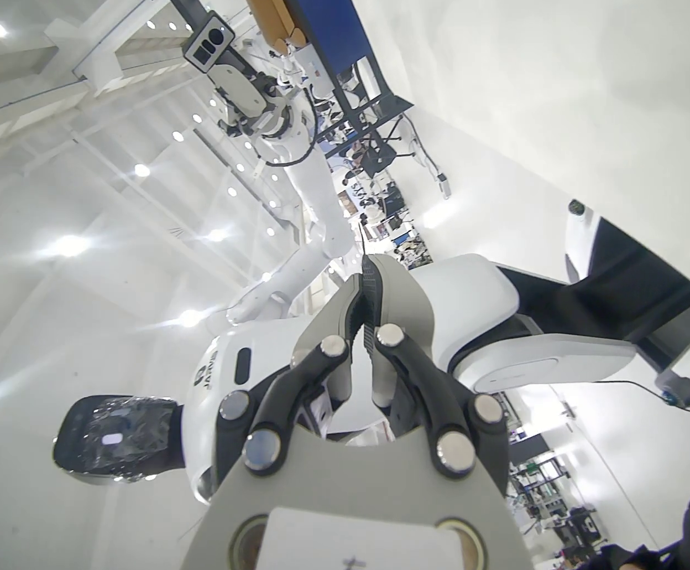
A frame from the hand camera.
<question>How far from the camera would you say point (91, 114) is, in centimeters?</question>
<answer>roughly 340 cm</answer>
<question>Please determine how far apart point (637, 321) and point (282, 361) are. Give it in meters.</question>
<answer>roughly 0.72 m</answer>
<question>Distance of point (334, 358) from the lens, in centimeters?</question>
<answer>roughly 8 cm</answer>
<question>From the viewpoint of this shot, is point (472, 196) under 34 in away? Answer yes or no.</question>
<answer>no</answer>
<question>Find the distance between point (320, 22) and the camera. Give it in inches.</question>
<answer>roughly 44 in</answer>
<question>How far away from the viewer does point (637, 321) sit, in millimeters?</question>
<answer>roughly 501 mm</answer>
